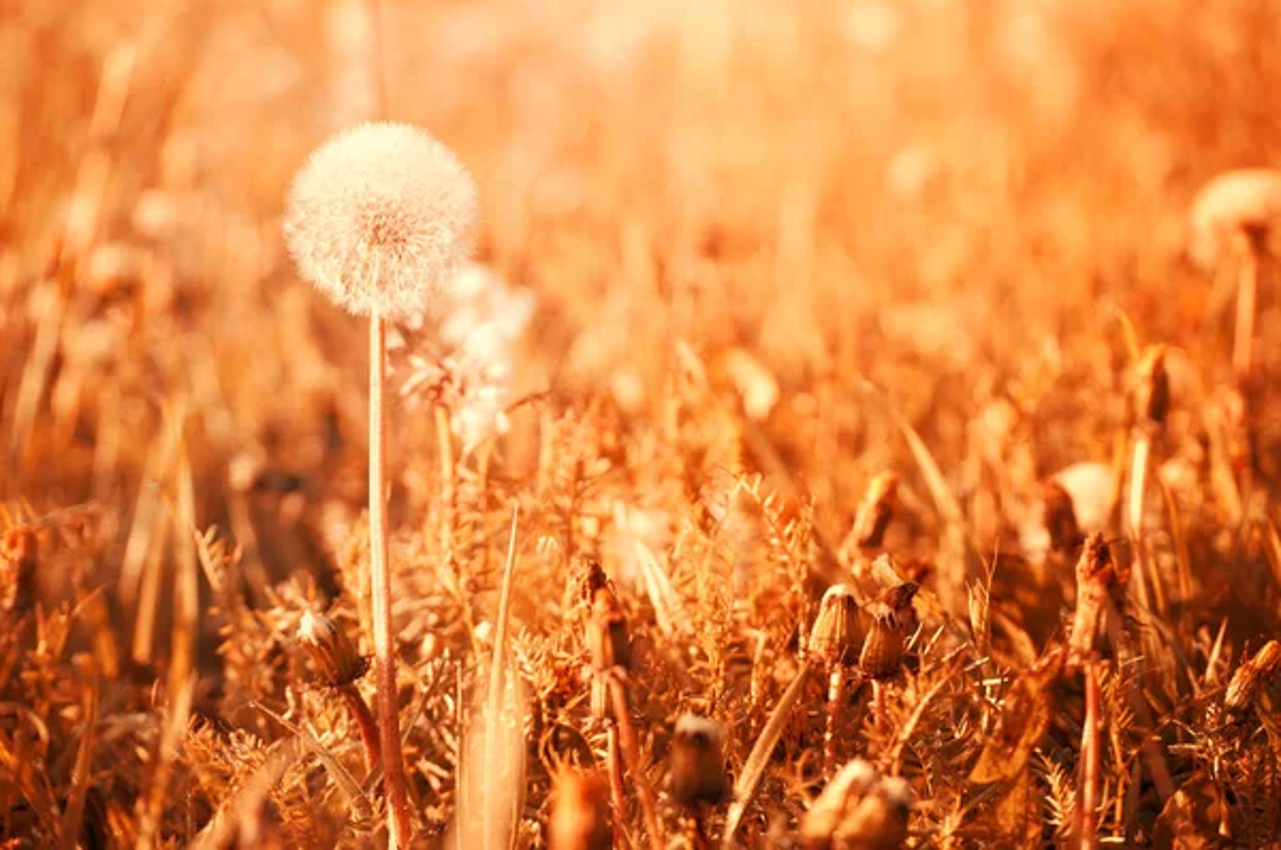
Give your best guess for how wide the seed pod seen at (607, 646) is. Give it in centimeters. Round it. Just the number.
1
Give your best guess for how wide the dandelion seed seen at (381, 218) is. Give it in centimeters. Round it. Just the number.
4
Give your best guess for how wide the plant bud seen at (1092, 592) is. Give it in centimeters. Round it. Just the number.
1
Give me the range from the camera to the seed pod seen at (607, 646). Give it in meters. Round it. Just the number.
0.40
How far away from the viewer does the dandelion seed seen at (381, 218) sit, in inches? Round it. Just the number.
16
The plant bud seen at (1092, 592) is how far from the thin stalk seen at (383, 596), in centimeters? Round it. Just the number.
16
